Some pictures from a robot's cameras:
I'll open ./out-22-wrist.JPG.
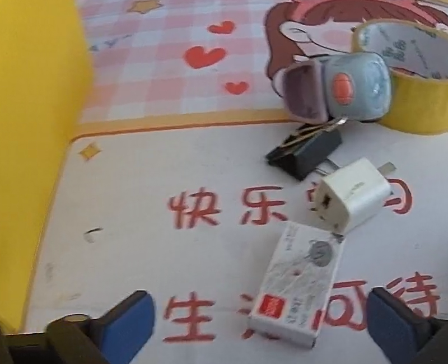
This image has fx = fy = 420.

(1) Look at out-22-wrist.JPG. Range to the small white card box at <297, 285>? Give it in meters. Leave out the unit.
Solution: 0.176
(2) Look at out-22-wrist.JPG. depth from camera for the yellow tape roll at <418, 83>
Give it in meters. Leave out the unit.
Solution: 0.224
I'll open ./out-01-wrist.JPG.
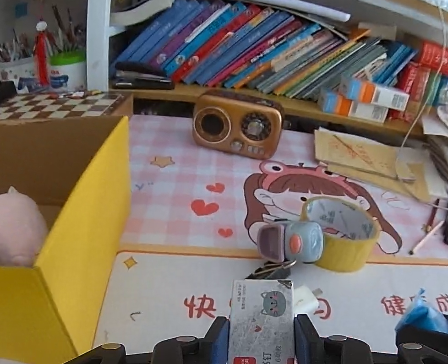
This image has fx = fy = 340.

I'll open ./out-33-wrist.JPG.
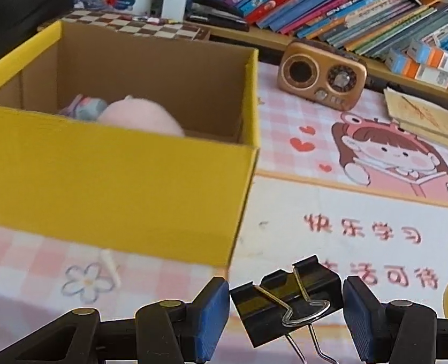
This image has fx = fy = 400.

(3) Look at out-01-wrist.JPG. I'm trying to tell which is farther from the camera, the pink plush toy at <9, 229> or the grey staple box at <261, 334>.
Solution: pink plush toy
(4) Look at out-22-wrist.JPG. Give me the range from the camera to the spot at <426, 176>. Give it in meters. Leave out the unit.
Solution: 0.228
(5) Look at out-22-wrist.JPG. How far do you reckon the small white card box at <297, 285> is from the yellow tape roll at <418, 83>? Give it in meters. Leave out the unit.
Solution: 0.142
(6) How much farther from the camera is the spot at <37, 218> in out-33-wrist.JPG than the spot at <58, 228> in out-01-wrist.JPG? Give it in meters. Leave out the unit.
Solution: 0.115
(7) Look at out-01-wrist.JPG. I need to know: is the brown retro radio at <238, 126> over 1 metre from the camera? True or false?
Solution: False.
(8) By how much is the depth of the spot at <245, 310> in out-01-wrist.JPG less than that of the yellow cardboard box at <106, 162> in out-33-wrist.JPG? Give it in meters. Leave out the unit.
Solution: 0.122
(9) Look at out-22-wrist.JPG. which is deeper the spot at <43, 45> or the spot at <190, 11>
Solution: spot at <190, 11>
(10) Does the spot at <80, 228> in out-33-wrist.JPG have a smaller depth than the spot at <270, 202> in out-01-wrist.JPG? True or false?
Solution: True.
